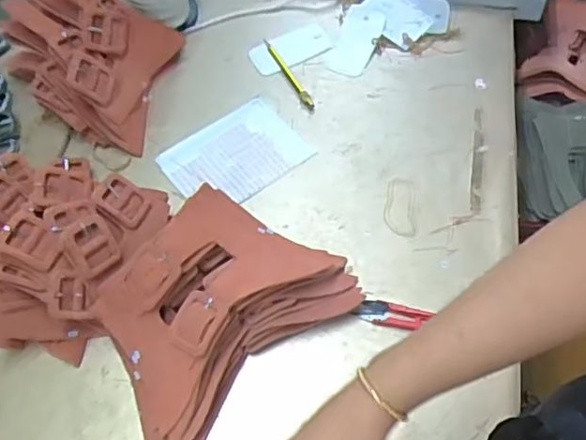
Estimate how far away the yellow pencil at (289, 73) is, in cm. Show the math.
Opposite edges: (266, 41), (313, 111)
Actual span across the line of sight ≈ 10.4 cm
Span in pixels = √((313 - 266)² + (111 - 41)²) = 84 px
Focal length ≈ 620 px
Depth = focal length × actual span / span in pixels = 620 × 10.4 / 84 = 76.8 cm
